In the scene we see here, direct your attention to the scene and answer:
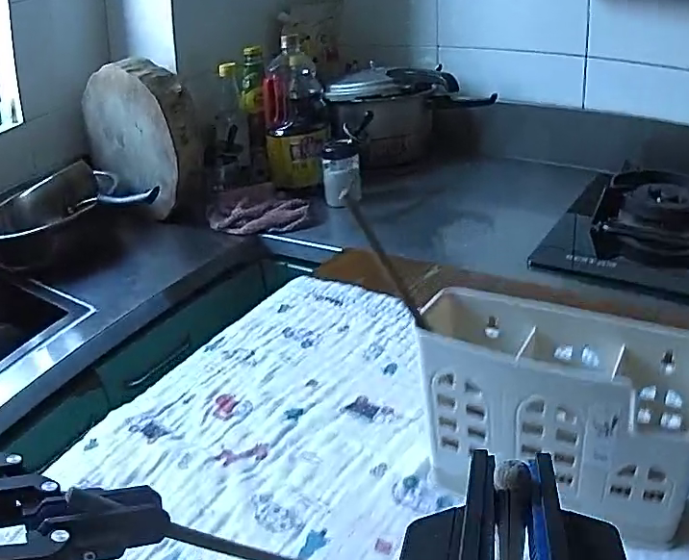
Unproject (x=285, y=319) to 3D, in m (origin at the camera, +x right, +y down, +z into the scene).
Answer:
(-0.069, 0.045, 0.688)

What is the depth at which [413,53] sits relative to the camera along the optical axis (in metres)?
1.255

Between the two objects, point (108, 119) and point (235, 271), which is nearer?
point (235, 271)

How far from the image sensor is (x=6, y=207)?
0.981 metres

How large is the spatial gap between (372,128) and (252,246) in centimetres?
35.2

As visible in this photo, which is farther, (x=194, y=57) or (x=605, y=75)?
(x=194, y=57)

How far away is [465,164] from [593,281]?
0.523 m

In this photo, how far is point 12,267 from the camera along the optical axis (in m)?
0.946

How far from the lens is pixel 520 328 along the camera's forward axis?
0.390m

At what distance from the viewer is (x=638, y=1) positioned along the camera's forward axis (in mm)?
921

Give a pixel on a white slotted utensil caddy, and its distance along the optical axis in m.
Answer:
(573,428), 0.327 m

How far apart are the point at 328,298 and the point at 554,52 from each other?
72.7cm

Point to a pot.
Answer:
(375, 120)

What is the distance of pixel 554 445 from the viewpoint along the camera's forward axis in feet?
1.118

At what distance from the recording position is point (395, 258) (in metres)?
0.801

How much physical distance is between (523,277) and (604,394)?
1.462ft

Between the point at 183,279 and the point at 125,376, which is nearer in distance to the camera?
the point at 125,376

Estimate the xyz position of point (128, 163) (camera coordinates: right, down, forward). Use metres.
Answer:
(-0.413, -0.217, 1.049)

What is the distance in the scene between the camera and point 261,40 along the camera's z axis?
1.227 metres
